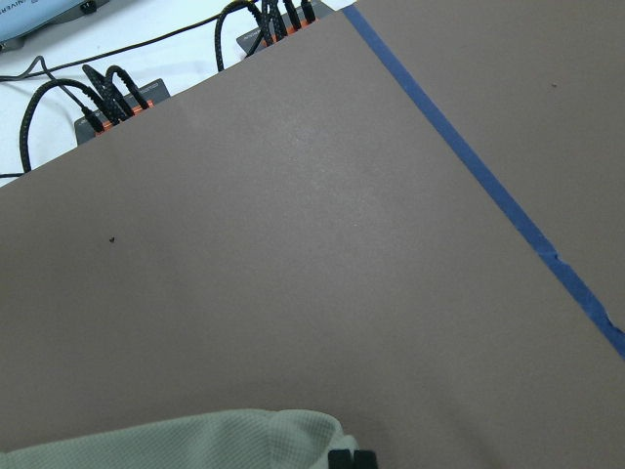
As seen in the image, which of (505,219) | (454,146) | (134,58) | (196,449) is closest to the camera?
(196,449)

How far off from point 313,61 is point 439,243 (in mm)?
157

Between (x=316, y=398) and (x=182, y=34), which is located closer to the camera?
(x=316, y=398)

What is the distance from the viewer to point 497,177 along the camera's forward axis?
0.270 m

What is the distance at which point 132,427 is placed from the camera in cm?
23.8

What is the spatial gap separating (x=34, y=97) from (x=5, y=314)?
0.167 metres

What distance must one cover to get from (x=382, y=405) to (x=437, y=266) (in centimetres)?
8.1

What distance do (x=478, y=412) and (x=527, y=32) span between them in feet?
0.816

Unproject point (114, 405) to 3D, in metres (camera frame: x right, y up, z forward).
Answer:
(-0.108, -0.093, 0.244)

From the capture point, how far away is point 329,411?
233 mm

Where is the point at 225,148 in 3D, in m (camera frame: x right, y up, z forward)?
(-0.059, 0.056, 0.298)

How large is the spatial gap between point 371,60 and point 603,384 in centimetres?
23.8

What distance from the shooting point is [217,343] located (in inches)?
9.85

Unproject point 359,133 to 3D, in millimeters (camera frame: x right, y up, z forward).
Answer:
(30, 64, 292)

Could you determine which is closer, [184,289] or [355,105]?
[184,289]

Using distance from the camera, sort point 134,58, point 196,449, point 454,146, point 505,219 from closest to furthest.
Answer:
point 196,449, point 505,219, point 454,146, point 134,58

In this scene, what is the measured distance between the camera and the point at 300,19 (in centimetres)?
40.4

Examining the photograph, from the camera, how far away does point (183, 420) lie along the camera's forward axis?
0.235 meters

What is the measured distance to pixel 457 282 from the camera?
0.820 ft

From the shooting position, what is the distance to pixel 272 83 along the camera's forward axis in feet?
1.029

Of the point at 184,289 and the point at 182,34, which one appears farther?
the point at 182,34

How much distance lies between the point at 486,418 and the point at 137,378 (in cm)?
18.5

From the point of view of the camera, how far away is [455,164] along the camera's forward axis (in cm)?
27.6
